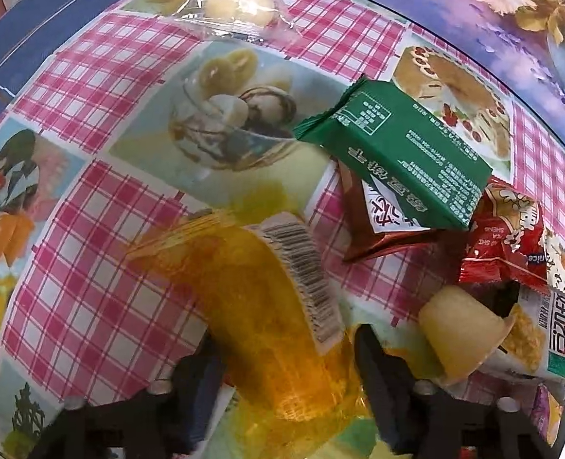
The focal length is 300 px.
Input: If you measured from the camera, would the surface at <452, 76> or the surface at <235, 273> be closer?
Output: surface at <235, 273>
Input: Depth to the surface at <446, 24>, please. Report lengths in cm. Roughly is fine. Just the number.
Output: 21
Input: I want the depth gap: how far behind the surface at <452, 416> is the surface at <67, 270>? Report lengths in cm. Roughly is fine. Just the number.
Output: 7
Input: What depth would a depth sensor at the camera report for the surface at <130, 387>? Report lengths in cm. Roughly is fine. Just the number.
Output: 11
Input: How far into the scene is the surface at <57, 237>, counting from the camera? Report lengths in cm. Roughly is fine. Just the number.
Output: 13
